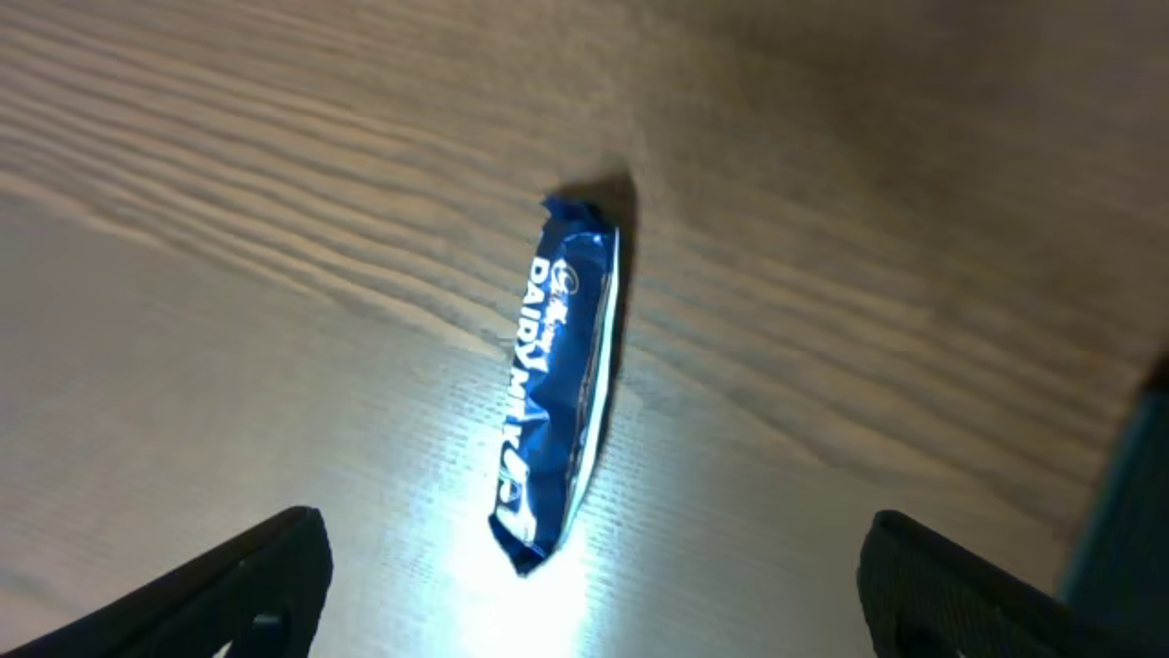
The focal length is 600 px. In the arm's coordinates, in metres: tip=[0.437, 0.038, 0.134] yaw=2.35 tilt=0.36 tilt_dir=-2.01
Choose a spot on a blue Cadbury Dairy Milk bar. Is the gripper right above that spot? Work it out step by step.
Blue Cadbury Dairy Milk bar: pixel (558, 386)
Spot straight below the gripper: (633, 372)
Offset right in the picture ≈ -0.026 m
Offset up in the picture ≈ -0.001 m
Picture right, in the arm's axes = (cos(yaw), sin(yaw)) = (cos(2.35), sin(2.35)) = (-0.703, 0.711)
Picture up, in the arm's axes = (-sin(yaw), cos(yaw)) = (-0.711, -0.703)
Move = offset right × picture right + offset up × picture up = -0.026 × (-0.703, 0.711) + (-0.001) × (-0.711, -0.703) = (0.019, -0.018) m
Target = tip + move = (0.437, 0.038) + (0.019, -0.018) = (0.456, 0.020) m
Distance to move = √(0.019² + (-0.018)²) = 0.026 m
Lined up (within 0.02 m)? 0.026 ≥ 0.02, so no
